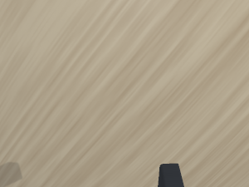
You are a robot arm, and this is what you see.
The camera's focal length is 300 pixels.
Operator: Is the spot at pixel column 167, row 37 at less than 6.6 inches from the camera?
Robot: no
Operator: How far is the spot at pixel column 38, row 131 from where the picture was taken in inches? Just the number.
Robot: 10
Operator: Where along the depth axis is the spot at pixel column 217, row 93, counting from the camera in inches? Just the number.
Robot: 10
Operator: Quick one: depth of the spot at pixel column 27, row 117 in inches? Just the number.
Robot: 10
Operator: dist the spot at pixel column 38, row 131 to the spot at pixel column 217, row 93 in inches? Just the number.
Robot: 6
